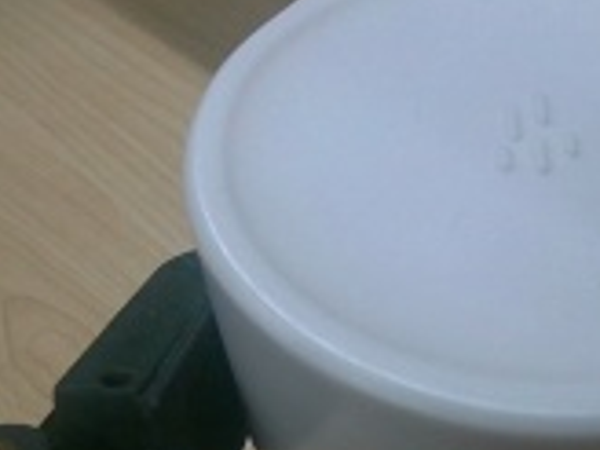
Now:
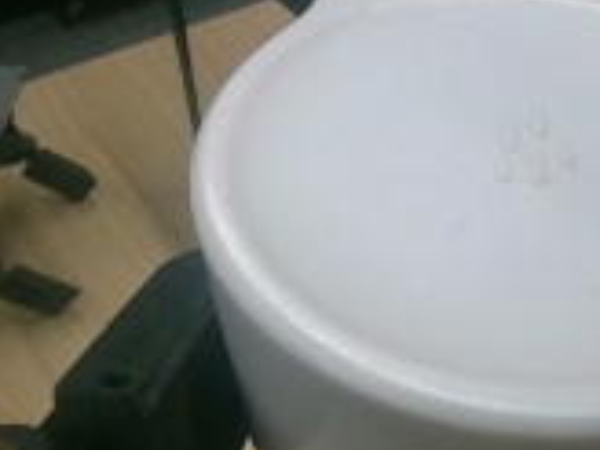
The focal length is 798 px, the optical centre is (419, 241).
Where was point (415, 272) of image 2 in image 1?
moved
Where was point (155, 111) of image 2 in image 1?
out of view
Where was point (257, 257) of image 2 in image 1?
moved
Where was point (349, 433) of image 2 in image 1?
on the gripper
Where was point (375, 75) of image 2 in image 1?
moved
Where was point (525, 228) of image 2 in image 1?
moved
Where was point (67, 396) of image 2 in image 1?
on the gripper
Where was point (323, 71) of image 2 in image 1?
moved
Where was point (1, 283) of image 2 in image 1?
out of view
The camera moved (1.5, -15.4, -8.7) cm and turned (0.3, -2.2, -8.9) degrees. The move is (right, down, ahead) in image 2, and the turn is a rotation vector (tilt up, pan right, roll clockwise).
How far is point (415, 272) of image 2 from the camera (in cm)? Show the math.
In image 1: it moved, so can't triangulate
Depth by eye ≈ 6.4 cm
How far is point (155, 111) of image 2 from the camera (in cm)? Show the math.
In image 1: out of view, so can't triangulate
Depth by eye ≈ 56.3 cm
